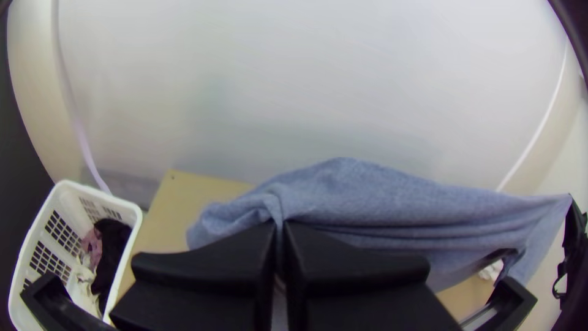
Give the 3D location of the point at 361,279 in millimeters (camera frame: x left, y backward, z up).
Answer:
(-17, -38, -23)

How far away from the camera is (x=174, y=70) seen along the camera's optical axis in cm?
39.9

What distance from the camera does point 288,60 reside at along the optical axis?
399mm

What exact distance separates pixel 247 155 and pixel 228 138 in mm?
75

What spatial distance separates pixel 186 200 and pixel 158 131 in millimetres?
214

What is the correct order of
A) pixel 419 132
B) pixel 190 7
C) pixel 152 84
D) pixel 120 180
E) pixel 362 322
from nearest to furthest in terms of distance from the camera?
1. pixel 362 322
2. pixel 190 7
3. pixel 152 84
4. pixel 419 132
5. pixel 120 180

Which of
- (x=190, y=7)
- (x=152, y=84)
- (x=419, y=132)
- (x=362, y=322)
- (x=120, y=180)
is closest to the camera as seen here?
(x=362, y=322)

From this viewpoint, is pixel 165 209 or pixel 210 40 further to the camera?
pixel 165 209

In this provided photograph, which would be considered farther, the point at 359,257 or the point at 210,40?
the point at 210,40

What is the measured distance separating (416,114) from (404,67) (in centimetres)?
14.4

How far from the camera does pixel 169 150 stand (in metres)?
0.567

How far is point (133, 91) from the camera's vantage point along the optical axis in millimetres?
422

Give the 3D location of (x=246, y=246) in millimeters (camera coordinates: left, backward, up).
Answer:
(10, -63, -24)

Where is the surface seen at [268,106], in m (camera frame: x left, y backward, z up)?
(0.025, -0.477, 0.147)

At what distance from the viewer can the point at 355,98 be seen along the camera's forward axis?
1.480 ft

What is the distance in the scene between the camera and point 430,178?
2.062ft

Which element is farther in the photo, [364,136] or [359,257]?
[364,136]

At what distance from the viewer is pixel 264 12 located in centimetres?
32.2

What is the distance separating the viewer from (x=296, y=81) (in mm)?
432

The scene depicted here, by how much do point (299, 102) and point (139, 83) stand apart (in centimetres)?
40.3

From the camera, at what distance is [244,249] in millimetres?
60

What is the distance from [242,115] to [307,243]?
467mm

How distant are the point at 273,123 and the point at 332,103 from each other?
0.151 meters
